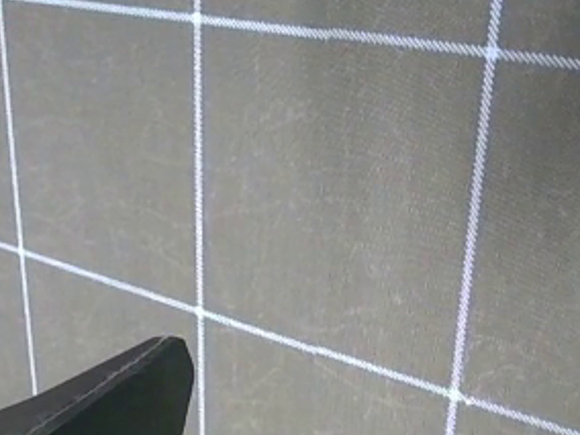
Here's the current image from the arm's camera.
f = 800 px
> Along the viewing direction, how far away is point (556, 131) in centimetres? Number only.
21.4
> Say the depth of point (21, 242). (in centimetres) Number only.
37.4
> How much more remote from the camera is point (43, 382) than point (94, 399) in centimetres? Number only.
27.8
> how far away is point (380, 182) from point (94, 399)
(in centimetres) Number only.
15.5
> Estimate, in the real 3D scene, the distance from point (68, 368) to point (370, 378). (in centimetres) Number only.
16.3
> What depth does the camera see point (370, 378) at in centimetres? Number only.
27.3
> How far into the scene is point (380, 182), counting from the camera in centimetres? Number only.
25.3
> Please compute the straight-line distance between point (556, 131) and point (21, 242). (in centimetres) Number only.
25.0
